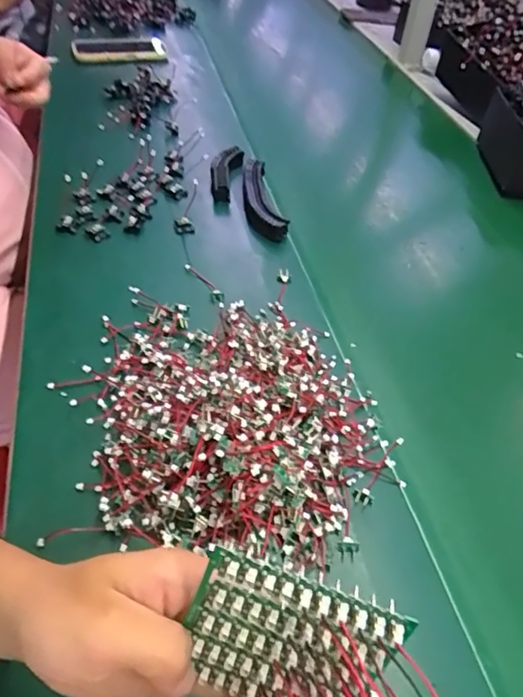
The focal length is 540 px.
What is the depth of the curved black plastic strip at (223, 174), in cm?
72.3
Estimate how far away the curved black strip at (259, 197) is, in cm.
68.3
